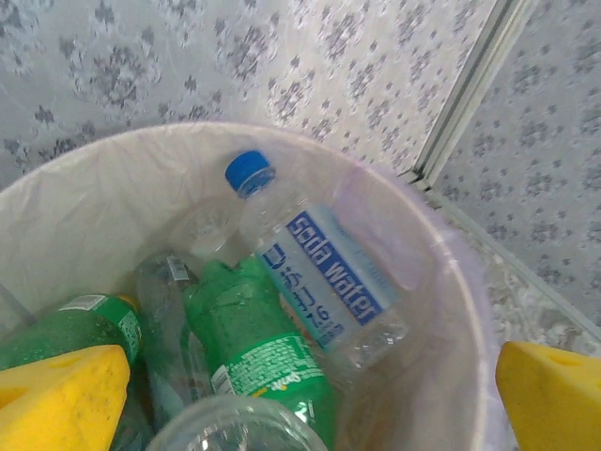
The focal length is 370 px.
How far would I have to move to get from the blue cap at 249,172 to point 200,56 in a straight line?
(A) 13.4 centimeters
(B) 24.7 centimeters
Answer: A
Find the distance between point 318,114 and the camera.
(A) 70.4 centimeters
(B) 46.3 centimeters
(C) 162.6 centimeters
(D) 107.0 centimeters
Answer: B
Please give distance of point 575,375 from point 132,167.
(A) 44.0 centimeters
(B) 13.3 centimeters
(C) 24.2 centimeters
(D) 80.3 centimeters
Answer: C
